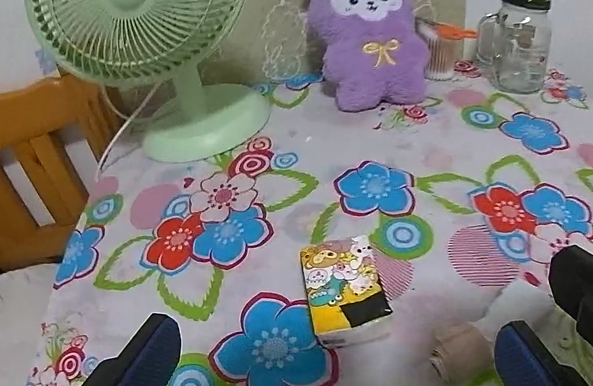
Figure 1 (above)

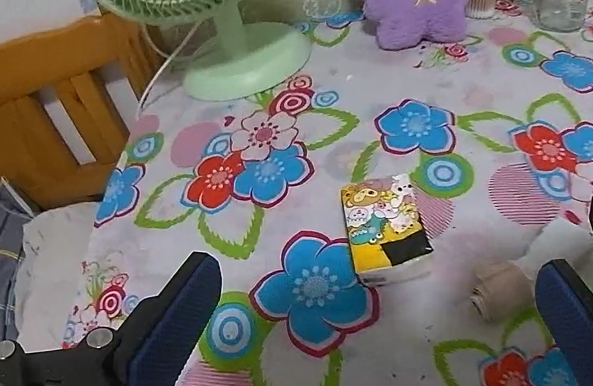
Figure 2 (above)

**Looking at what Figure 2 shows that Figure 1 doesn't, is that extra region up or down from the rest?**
down

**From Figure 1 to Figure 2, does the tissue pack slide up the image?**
yes

